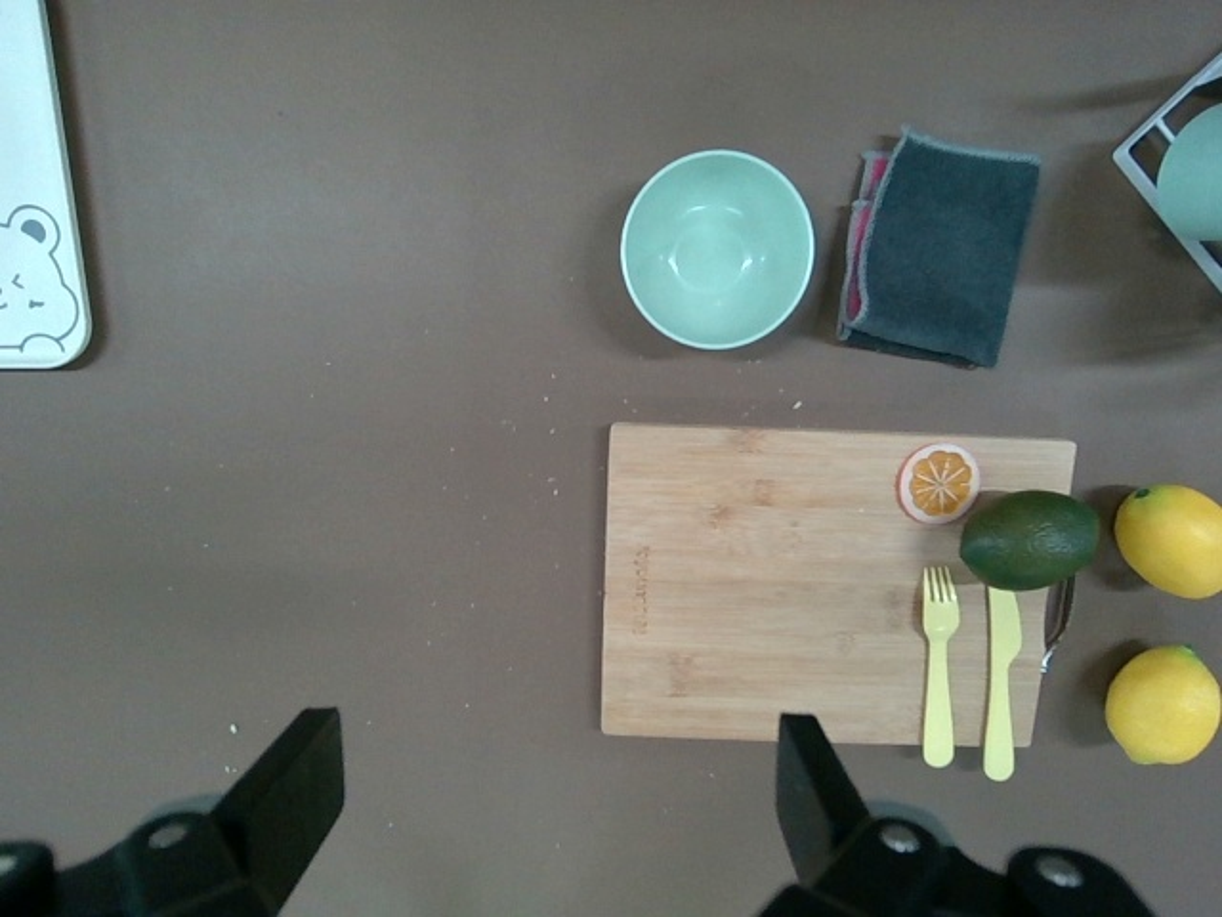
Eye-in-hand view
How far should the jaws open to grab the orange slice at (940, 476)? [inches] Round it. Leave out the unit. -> 2
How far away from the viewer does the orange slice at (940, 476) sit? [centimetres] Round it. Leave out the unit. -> 51
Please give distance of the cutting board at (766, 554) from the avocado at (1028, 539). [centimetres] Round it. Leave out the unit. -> 17
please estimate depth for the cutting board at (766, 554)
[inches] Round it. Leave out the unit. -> 21
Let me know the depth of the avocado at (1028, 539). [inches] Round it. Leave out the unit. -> 18
